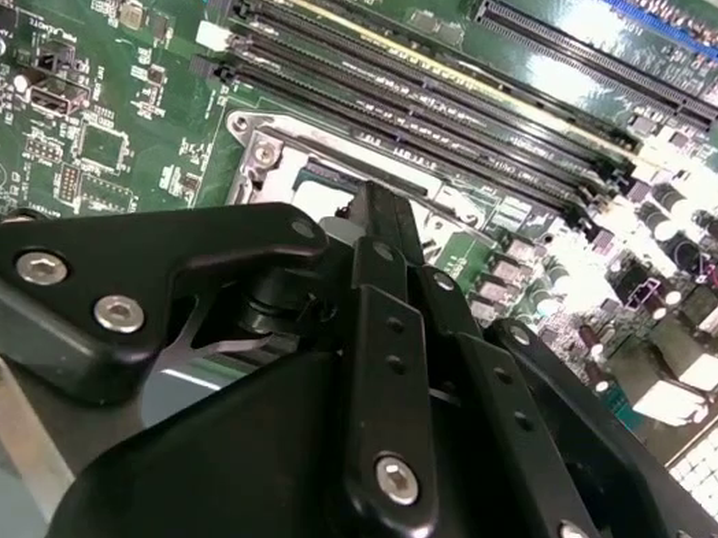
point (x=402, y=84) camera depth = 183 mm.
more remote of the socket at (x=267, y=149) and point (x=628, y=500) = The socket at (x=267, y=149).
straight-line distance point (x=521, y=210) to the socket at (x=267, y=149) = 99 mm.
